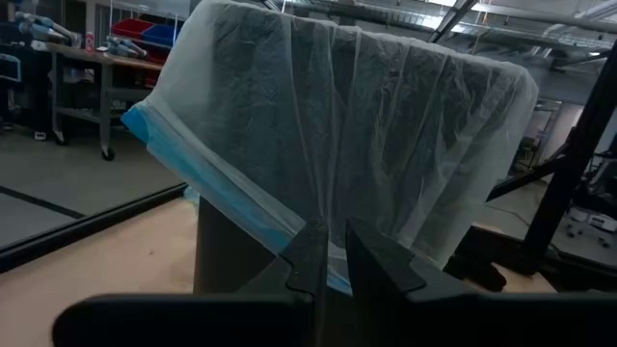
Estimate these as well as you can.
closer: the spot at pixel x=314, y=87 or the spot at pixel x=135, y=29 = The spot at pixel x=314, y=87
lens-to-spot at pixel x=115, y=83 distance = 3.2 m
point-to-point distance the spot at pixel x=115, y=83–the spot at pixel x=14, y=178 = 1.4 m
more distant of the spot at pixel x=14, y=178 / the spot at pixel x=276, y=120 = The spot at pixel x=14, y=178
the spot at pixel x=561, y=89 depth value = 4.3 m
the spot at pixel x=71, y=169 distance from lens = 2.6 m
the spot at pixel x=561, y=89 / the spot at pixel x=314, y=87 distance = 5.5 m
